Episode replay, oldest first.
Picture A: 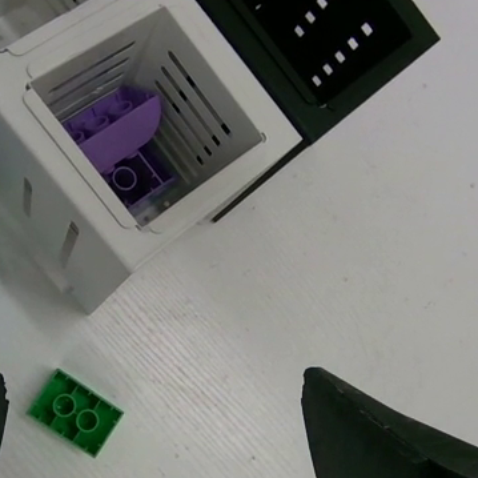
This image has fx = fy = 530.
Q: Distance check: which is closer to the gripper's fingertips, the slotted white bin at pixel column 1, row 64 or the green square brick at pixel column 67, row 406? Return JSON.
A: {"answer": "slotted white bin"}
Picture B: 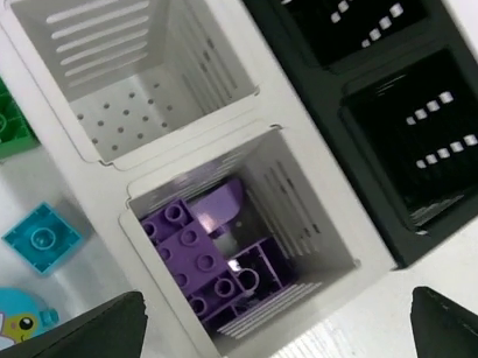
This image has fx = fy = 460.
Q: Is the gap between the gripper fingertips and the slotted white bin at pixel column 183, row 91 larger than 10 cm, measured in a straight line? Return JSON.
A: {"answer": true}
